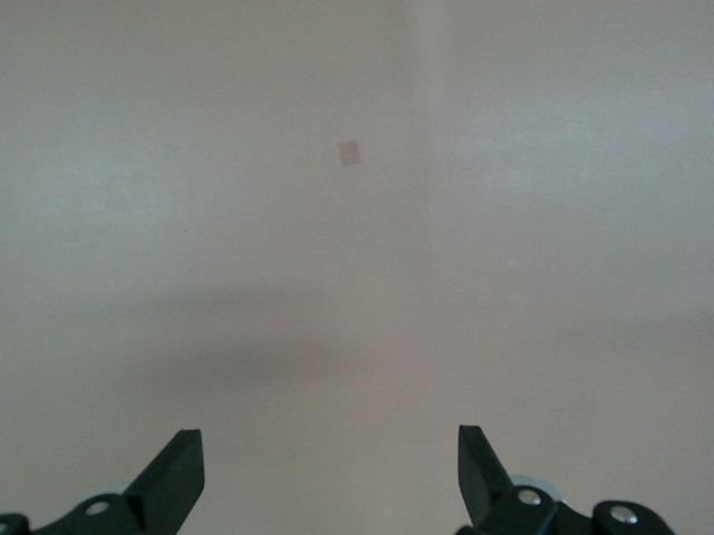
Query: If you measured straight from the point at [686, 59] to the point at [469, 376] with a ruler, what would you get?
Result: 46 centimetres
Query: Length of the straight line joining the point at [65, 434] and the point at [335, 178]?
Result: 53 centimetres
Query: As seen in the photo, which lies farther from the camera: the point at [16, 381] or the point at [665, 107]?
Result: the point at [16, 381]
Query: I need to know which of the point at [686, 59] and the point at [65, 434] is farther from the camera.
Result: the point at [65, 434]
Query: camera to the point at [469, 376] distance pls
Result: 57 centimetres
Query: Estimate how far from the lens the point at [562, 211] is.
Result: 53 centimetres
